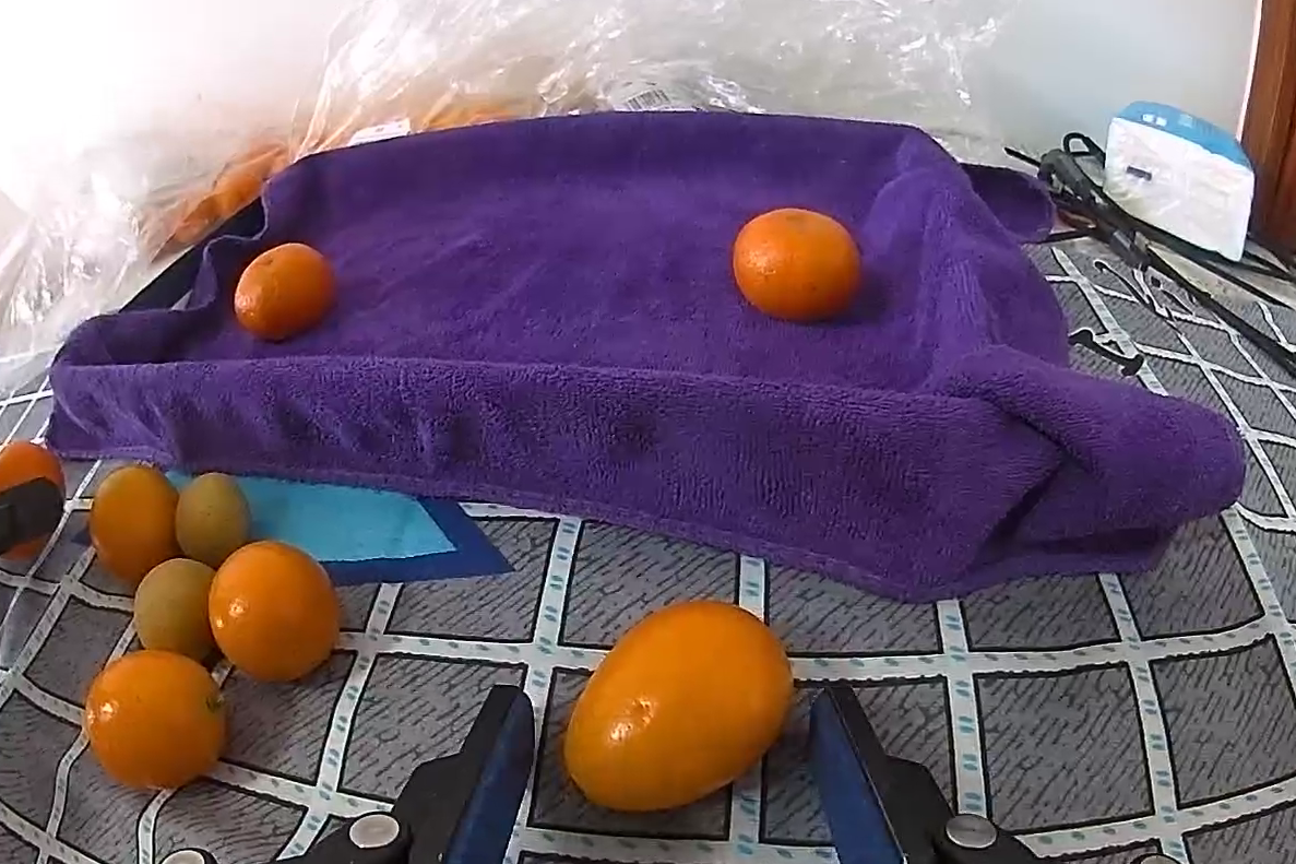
Would a ruler show the smooth egg-shaped orange fruit located at <678, 706> as wider than 6.6 centimetres? Reply YES or NO.
=> NO.
Camera distance of the smooth egg-shaped orange fruit located at <678, 706>? Measure in cm. A rough figure will do. Say it as you would aloud.
=> Ten centimetres.
What's the depth to the grey grid-patterned tablecloth located at <1096, 738>? Measure in cm. A rough figure will do. Say it as you would aloud.
=> Eleven centimetres.
